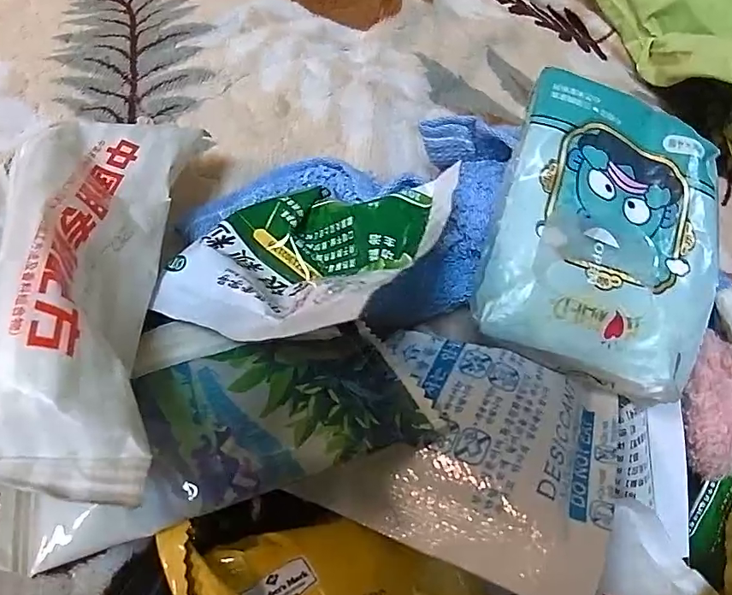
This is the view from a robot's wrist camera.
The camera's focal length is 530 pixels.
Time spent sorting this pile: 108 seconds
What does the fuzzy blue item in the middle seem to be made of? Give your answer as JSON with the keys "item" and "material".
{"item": "fuzzy blue item", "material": "soft fabric"}
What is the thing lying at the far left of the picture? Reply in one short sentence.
It is a crumpled white packet with large red Chinese characters on it.
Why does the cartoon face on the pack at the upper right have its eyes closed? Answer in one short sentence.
Its eyes aren't closed; the cartoon face has big, wide-open round eyes.
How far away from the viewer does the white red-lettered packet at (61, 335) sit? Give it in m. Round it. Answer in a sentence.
The depth at the white red-lettered packet at (61, 335) is 0.07 metres.
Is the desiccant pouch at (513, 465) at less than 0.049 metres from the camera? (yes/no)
No
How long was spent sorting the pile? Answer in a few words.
108 seconds
